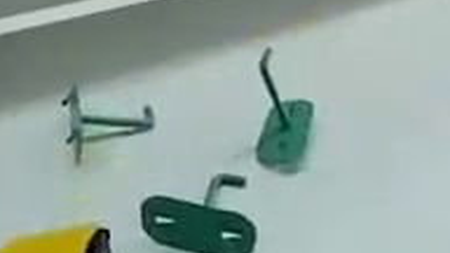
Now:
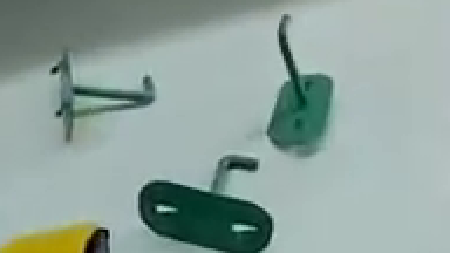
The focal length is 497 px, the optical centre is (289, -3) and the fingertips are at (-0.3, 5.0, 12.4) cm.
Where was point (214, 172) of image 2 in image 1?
[208, 189]
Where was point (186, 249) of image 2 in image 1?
out of view
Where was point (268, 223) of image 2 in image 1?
[251, 230]
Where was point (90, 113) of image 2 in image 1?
[96, 139]
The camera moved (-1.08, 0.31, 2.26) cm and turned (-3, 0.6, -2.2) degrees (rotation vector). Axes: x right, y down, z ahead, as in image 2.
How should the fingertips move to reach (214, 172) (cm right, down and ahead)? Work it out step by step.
In image 1: (208, 189)
Lens distortion: too large to triangulate
Depth ≈ 18.1 cm
Right of the camera ≈ -2.9 cm
Down from the camera ≈ 6.7 cm
From the fingertips = (right, down, depth) - fingertips = (-2.9, 6.7, 18.1) - (-0.3, 5.0, 12.4) = (-2.6, 1.7, 5.7) cm
Between the fingers? no
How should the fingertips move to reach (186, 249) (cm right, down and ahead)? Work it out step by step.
In image 1: out of view, so can't triangulate
Depth ≈ 15.0 cm
Right of the camera ≈ -3.5 cm
Down from the camera ≈ 8.5 cm
From the fingertips = (right, down, depth) - fingertips = (-3.5, 8.5, 15.0) - (-0.3, 5.0, 12.4) = (-3.2, 3.5, 2.6) cm
Between the fingers? no
